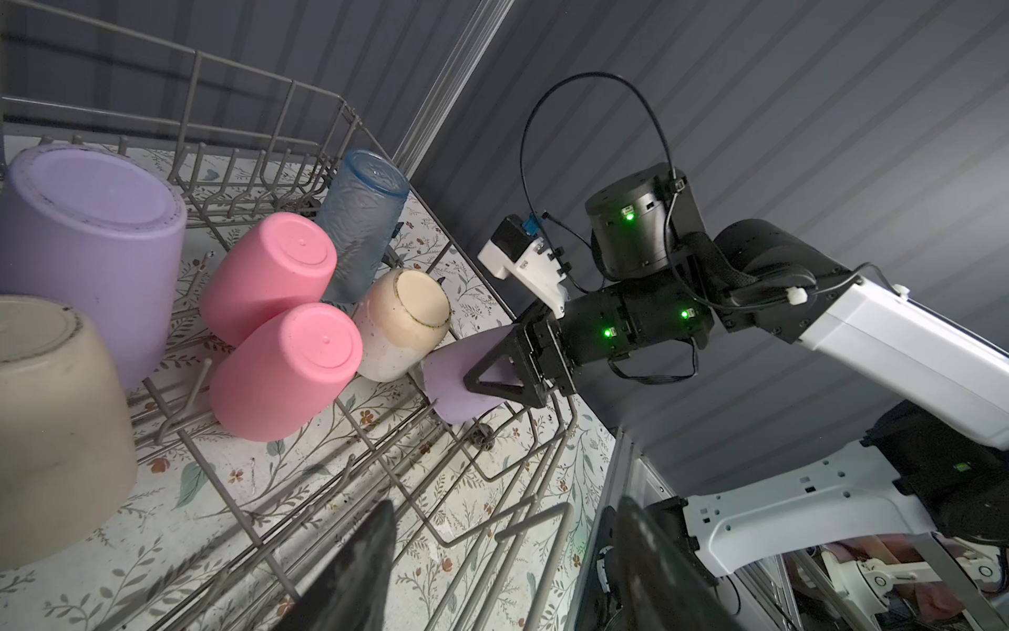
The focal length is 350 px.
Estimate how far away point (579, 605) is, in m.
0.43
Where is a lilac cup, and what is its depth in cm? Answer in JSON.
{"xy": [92, 220], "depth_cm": 16.7}
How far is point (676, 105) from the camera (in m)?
0.57
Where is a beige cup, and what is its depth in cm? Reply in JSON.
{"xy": [404, 312], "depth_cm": 33.5}
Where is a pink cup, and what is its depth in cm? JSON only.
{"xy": [281, 377], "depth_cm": 23.4}
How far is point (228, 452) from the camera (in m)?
0.30
